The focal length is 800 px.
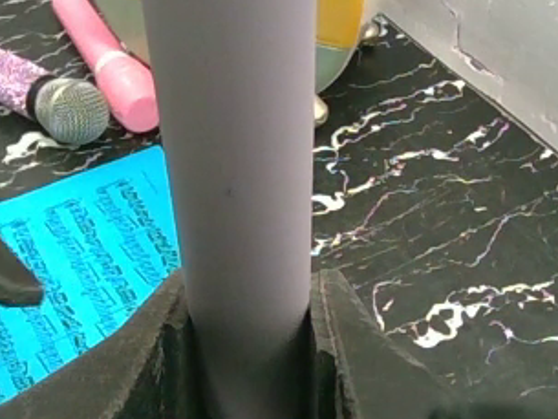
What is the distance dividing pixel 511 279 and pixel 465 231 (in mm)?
49

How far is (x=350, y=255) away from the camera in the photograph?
1.796ft

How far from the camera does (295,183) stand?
9.7 cm

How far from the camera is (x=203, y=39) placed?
0.263 feet

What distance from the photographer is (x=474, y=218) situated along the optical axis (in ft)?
1.87

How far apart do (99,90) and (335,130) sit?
0.616 ft

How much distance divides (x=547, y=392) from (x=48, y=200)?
36.7 cm

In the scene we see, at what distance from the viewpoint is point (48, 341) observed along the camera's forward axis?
0.50 m

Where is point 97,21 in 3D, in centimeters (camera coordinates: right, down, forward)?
(-15.9, -16.6, 69.9)

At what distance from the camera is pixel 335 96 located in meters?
0.67

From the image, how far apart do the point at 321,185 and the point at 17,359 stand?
0.24 metres

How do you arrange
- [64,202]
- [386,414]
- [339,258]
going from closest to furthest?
[386,414] < [339,258] < [64,202]

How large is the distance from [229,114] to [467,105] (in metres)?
0.60

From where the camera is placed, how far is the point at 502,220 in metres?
0.57

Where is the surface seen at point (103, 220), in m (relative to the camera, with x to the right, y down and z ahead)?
(-0.125, 0.008, 0.570)

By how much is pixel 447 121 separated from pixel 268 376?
554mm

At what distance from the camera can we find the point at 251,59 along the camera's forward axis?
0.08 m

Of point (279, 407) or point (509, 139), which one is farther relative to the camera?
point (509, 139)

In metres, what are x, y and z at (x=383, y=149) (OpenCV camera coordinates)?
(0.082, -0.047, 0.621)

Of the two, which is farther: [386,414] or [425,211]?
[425,211]

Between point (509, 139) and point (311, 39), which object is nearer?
point (311, 39)

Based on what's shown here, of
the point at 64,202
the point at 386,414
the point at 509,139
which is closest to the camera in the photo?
the point at 386,414

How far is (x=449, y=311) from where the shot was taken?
512 millimetres
